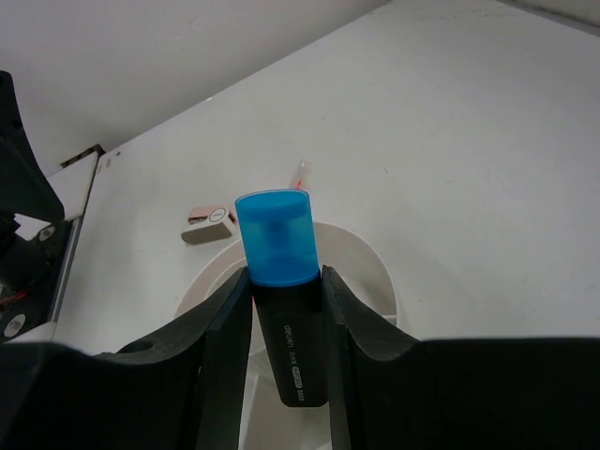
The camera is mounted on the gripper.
Input: What's the depth of the point at <249, 172> in this frame? Use cm.
Output: Approximately 47.8 cm.
Input: Judging from the image, how far is the point at <117, 235> from the point at <327, 186>? Use cm.
Output: Approximately 30.4 cm.
Input: What's the distance from my viewpoint to the point at <58, 289>? Use cm.
Output: Approximately 47.1 cm.
Input: How far does the camera sit from the point at <117, 235>? Use cm.
Output: Approximately 50.6 cm.
